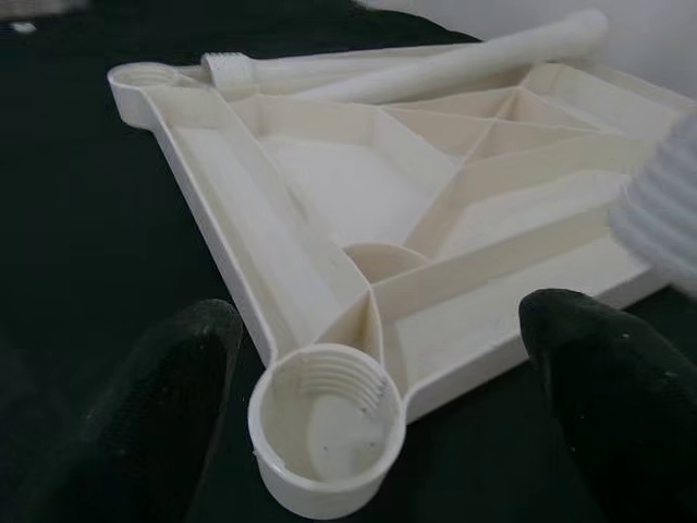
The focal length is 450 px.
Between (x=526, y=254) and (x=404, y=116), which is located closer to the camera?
(x=526, y=254)

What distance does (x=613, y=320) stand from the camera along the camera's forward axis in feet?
0.25

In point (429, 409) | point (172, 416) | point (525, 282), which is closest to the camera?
point (172, 416)

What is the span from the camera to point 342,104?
34.1 cm

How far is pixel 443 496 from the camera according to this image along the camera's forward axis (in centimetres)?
16.8

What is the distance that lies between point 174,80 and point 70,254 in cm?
16.4

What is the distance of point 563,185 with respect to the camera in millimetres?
335

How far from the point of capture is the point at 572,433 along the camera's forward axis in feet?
0.25

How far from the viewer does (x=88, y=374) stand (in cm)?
19.1

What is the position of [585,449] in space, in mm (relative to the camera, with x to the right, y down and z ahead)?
(39, 31, 74)

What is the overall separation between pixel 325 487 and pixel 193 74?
12.43 inches

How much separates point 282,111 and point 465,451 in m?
0.27

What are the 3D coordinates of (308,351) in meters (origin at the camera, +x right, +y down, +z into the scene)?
(-0.016, 0.033, 0.166)

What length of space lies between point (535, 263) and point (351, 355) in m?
0.14

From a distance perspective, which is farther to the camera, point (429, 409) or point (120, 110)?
point (120, 110)

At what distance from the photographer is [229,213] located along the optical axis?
249 millimetres

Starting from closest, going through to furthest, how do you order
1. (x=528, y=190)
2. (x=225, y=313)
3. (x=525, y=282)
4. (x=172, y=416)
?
(x=172, y=416)
(x=225, y=313)
(x=525, y=282)
(x=528, y=190)

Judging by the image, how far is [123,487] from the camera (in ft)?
0.19

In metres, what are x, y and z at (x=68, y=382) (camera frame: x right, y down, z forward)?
(-0.121, 0.051, 0.187)

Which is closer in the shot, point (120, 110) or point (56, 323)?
point (56, 323)

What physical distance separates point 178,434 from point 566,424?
66 millimetres

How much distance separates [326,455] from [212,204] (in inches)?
6.19

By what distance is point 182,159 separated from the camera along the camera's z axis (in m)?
0.25
